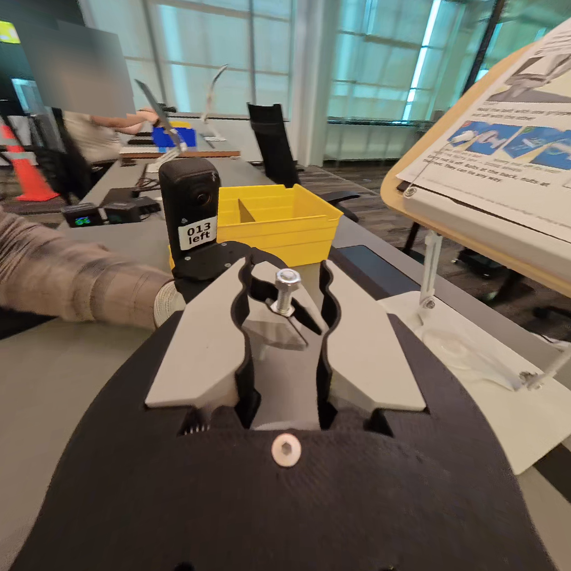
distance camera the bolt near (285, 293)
0.165 meters
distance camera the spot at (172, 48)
3.709 meters
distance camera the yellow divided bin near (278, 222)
0.385 meters
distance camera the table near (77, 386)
0.252 meters
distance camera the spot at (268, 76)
4.337 meters
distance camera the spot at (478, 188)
0.228 meters
